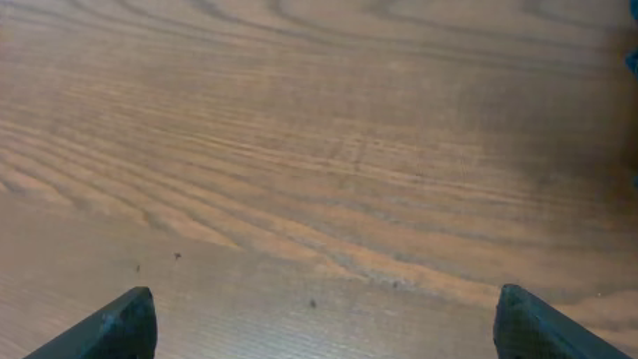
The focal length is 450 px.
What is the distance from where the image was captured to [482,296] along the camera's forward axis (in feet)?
1.042

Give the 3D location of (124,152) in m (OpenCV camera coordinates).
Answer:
(-0.186, -0.026, 0.434)

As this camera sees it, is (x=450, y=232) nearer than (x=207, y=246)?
Yes

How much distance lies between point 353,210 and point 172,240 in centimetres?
15.9

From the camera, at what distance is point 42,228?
43.0 cm

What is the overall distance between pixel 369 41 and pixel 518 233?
0.682 feet

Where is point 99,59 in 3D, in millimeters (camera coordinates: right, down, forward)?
(-237, -130, 483)

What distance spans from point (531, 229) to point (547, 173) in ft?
0.146

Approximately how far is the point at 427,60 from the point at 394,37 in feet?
0.131

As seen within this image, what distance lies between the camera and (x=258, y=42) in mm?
437

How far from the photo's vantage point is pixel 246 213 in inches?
15.07

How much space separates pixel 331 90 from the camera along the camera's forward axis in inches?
15.74

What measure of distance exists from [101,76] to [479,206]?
39.8cm

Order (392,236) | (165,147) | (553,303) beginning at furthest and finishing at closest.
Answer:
(165,147)
(392,236)
(553,303)

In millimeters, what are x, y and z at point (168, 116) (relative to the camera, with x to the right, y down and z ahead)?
(-145, -61, 436)

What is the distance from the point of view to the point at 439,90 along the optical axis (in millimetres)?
374

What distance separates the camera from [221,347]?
353 millimetres

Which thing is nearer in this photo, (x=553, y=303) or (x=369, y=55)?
(x=553, y=303)

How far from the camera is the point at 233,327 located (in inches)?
13.97

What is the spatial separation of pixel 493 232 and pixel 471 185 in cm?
3.9

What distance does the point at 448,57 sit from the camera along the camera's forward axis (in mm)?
381

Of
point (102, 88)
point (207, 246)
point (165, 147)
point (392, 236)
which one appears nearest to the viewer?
point (392, 236)

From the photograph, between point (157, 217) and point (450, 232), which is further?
point (157, 217)
